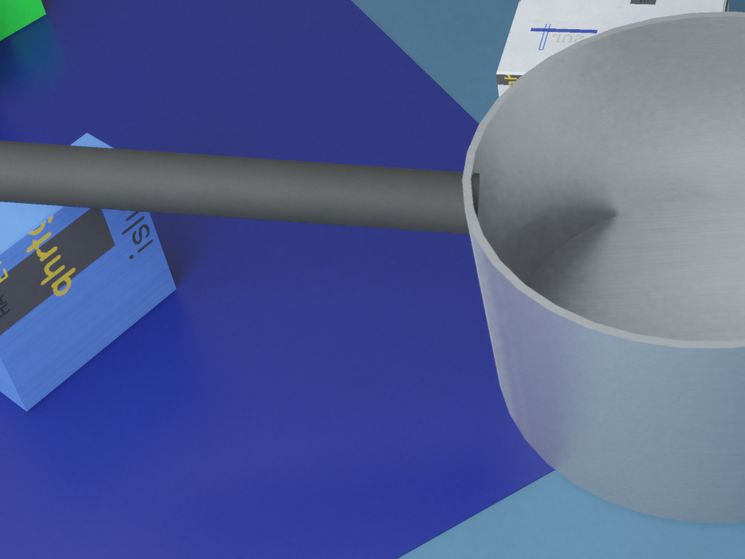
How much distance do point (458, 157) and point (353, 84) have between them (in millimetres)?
78

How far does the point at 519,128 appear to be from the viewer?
0.60 meters

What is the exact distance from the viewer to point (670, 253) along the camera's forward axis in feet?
2.13

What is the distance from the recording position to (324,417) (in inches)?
24.51

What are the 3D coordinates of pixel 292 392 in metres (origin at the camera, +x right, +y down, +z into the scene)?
(-0.032, 0.045, 0.634)

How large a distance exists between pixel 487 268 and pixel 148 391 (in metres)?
0.17

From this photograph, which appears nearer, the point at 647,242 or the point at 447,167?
the point at 647,242

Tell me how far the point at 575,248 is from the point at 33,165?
0.23 m

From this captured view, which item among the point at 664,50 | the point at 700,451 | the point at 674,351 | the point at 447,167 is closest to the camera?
the point at 674,351

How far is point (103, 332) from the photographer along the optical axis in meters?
0.66

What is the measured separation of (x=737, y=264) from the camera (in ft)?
2.10

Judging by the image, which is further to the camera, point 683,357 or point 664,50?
point 664,50

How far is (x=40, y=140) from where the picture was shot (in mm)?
773

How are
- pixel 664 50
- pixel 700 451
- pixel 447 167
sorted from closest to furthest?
pixel 700 451
pixel 664 50
pixel 447 167

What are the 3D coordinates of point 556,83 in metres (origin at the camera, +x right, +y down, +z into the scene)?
(0.070, -0.074, 0.609)

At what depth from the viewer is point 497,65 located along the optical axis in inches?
29.84

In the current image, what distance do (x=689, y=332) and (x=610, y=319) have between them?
31 millimetres

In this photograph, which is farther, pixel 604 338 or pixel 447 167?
pixel 447 167

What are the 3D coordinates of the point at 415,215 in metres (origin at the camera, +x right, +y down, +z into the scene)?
(0.015, -0.022, 0.563)

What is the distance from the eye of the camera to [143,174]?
0.56m

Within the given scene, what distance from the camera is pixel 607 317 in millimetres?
630

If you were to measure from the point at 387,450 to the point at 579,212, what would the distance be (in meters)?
0.13

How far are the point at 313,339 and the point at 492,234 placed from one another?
0.10 m
